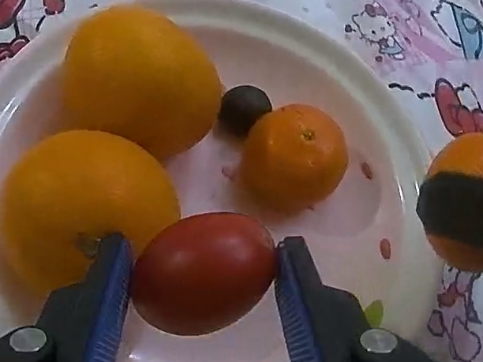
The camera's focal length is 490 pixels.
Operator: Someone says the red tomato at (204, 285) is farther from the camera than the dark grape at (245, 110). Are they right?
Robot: No
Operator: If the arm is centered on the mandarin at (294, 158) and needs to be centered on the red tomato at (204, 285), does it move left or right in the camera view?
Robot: Left
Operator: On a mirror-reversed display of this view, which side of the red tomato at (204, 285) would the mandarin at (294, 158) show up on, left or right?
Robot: Left
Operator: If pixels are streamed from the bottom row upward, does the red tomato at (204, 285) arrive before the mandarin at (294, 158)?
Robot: Yes
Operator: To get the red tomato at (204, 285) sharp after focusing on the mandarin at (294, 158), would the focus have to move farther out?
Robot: No
